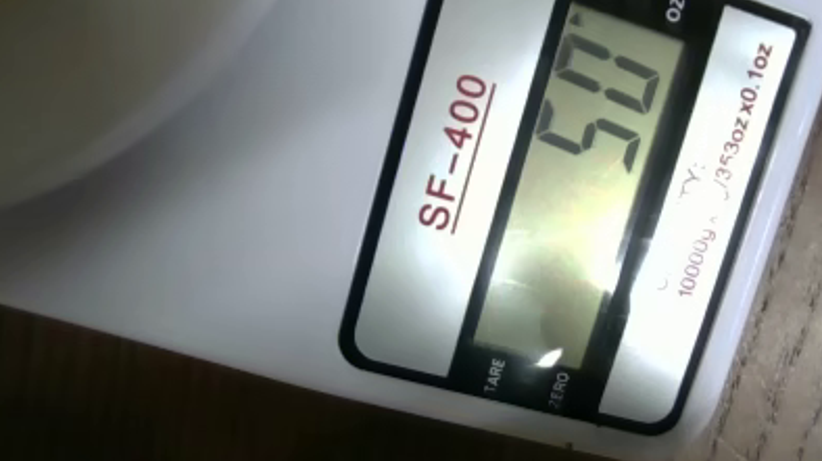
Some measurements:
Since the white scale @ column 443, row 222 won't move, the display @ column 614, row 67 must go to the left in the image to meet it.
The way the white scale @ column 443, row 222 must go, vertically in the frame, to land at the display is up.
